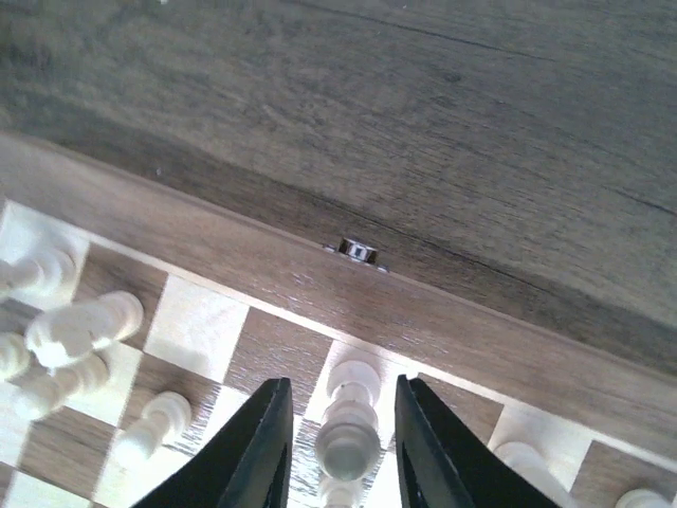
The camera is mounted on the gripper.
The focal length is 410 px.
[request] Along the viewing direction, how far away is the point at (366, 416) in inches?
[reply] 4 in
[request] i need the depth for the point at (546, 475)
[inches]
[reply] 5 in
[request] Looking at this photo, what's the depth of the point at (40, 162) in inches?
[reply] 6 in
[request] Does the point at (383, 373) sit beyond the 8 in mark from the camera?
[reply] No
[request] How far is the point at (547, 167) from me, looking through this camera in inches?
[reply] 6 in
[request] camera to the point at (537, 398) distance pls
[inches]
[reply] 5 in
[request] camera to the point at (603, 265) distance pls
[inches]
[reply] 6 in
